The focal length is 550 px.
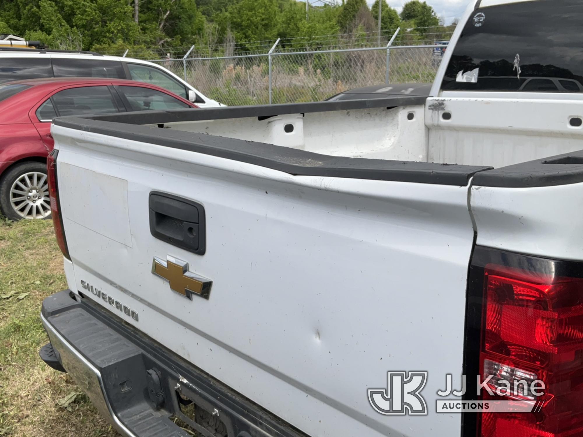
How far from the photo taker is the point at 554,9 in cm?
327

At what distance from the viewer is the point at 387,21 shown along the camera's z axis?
61875 millimetres

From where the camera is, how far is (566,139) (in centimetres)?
305

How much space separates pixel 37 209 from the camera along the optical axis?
6.55 m

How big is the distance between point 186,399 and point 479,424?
4.04 feet

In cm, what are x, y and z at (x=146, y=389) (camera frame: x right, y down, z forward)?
(-56, 67, 213)

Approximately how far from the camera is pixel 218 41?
43000mm

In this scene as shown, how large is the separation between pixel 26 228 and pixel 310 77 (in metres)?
9.54

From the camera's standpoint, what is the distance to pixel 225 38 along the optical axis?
1569 inches

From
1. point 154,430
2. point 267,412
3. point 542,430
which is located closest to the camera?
point 542,430

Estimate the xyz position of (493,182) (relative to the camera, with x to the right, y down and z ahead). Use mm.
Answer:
(390, -70, 1062)

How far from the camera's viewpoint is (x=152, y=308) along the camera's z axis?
2070mm

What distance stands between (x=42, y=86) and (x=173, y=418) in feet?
17.6

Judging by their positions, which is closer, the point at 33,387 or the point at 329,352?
the point at 329,352

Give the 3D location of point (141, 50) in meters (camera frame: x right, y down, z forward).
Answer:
(-7.53, -8.46, 27.64)

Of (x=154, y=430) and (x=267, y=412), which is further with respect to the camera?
(x=154, y=430)

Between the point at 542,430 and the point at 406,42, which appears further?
the point at 406,42

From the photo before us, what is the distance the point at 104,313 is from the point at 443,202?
1776mm

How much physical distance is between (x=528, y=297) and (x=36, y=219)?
21.0ft

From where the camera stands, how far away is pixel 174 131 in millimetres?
2004

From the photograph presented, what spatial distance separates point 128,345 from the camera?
2178 mm

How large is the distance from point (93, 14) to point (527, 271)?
33.9 m

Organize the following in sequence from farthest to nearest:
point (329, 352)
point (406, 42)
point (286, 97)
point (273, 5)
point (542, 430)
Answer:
1. point (273, 5)
2. point (406, 42)
3. point (286, 97)
4. point (329, 352)
5. point (542, 430)
